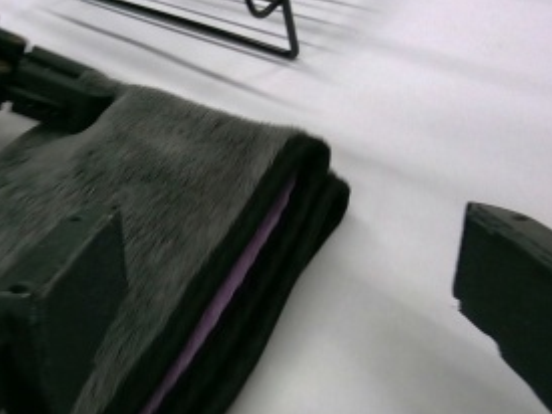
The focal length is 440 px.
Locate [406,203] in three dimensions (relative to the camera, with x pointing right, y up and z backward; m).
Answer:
(0.047, 0.001, -0.162)

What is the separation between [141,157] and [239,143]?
42 mm

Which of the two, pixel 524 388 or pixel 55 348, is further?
pixel 524 388

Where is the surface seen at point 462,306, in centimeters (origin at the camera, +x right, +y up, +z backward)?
(4.0, -2.1, -9.7)

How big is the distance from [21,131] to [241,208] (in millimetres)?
166

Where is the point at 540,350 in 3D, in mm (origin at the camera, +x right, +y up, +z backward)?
(45, -24, -77)

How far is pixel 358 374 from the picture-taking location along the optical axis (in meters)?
0.132

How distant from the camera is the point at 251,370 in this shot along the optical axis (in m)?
0.135

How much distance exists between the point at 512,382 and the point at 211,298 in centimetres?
8.6

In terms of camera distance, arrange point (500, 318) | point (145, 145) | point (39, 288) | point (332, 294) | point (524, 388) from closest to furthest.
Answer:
point (39, 288) → point (500, 318) → point (524, 388) → point (332, 294) → point (145, 145)

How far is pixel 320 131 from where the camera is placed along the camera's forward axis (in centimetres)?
18.9

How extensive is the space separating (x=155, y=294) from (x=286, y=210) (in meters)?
0.048

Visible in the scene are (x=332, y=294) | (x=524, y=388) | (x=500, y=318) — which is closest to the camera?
(x=500, y=318)

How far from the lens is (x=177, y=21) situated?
25.5cm

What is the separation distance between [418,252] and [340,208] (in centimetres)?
3.0

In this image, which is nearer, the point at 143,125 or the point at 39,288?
the point at 39,288

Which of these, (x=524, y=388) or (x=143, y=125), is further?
(x=143, y=125)

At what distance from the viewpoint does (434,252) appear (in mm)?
150

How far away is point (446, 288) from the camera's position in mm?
142

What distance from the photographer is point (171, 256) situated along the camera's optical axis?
0.138 meters

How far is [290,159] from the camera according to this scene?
0.135m

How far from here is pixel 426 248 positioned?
0.496 ft

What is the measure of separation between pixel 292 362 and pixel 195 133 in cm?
9.1
